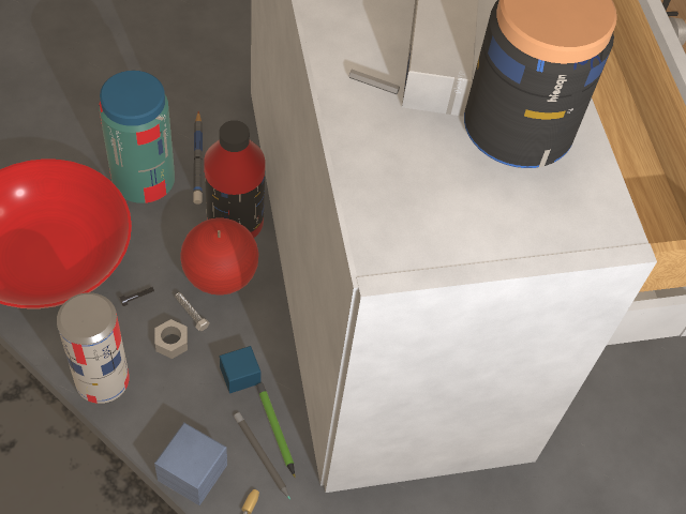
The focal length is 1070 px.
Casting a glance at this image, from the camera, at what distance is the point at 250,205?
112.2 cm

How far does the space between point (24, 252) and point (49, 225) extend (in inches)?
1.65

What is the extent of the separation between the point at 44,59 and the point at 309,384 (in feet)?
1.819

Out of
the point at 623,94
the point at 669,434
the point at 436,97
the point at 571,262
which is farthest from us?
the point at 669,434

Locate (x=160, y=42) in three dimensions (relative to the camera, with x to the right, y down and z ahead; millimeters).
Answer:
(-226, -265, 1325)

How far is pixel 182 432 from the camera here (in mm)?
1002

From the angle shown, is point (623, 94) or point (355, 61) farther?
point (623, 94)

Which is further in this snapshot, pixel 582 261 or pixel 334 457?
pixel 334 457

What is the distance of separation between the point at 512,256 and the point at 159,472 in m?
0.436

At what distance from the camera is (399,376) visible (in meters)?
0.835

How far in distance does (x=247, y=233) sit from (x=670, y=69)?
44.9 cm

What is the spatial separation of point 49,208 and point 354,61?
19.03 inches

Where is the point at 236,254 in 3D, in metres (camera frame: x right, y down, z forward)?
(-0.108, -0.003, 1.087)

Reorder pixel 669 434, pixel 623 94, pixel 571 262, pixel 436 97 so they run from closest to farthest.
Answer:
pixel 571 262 < pixel 436 97 < pixel 623 94 < pixel 669 434

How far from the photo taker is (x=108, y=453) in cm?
174.0

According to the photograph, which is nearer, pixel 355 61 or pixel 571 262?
pixel 571 262

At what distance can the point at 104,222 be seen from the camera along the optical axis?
115.6 cm

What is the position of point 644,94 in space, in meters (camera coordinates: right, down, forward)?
(0.260, -0.140, 0.926)

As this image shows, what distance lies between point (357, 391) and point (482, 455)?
231 millimetres

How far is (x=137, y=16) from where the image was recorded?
134.5 centimetres

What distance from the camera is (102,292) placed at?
3.706 ft

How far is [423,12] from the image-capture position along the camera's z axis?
0.808 m

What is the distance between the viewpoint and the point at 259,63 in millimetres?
1152
